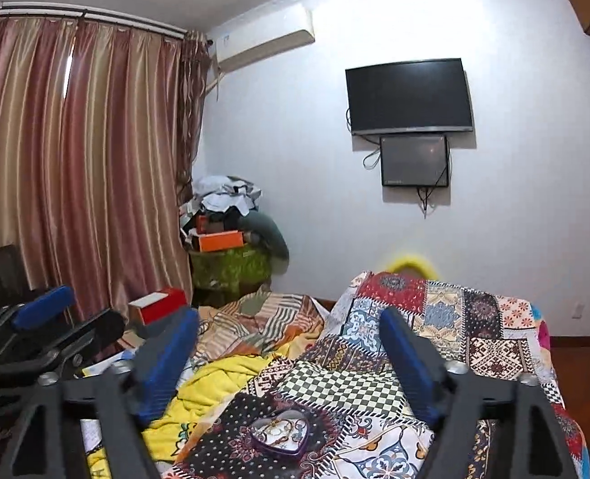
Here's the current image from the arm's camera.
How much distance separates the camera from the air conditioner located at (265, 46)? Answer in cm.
168.8 centimeters.

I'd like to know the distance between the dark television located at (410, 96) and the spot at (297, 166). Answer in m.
0.887 meters.

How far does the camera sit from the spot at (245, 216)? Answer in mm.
1806 millimeters.

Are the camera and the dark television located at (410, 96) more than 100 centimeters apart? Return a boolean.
True

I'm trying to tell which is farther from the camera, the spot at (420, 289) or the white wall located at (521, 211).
The white wall located at (521, 211).

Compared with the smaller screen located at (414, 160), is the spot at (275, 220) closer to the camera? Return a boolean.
False

